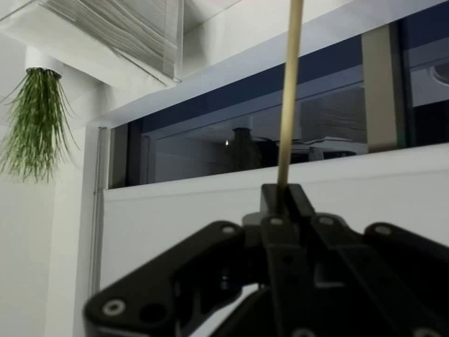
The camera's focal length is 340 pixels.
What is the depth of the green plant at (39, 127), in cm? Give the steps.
Real size ≈ 25.0 cm
Edge pixels: (25, 180), (55, 72)
Size in the image = √((55 - 25)² + (180 - 72)²) = 112 px
Distance from the camera = focal length × real size / size in the image = 340 × 25.0 / 112 = 75.9 cm
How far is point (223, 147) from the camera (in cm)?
130.8
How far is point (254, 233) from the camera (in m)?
0.127
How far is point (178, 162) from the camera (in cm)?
128.8
